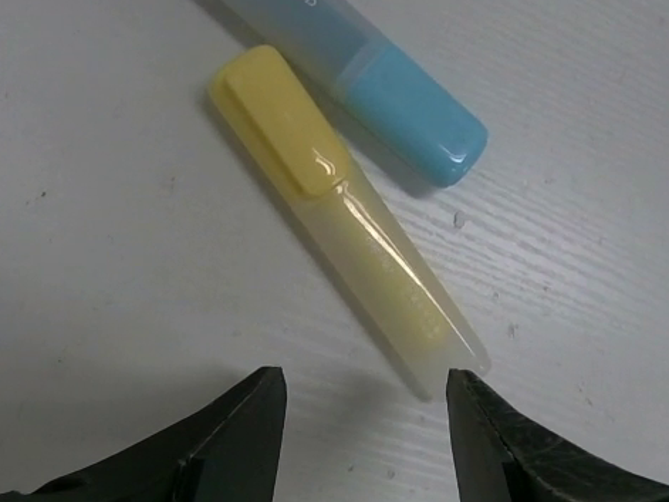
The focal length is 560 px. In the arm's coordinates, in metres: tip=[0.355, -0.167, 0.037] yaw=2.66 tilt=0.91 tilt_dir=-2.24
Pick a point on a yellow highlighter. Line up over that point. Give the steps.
Yellow highlighter: at (266, 105)
Going straight down, the gripper lands at: (347, 370)
Offset right in the picture ≈ -0.025 m
Offset up in the picture ≈ 0.075 m
Picture right, in the arm's axes = (cos(yaw), sin(yaw)) = (cos(2.66), sin(2.66)) = (-0.886, 0.463)
Picture up, in the arm's axes = (-sin(yaw), cos(yaw)) = (-0.463, -0.886)
Move = offset right · picture right + offset up · picture up = -0.025 · (-0.886, 0.463) + 0.075 · (-0.463, -0.886) = (-0.013, -0.078) m
Target = tip + move = (0.355, -0.167) + (-0.013, -0.078) = (0.342, -0.245) m
Length of the move = √((-0.013)² + (-0.078)²) = 0.079 m
Lined up already (within 0.02 m)? 0.079 ≥ 0.02, so no
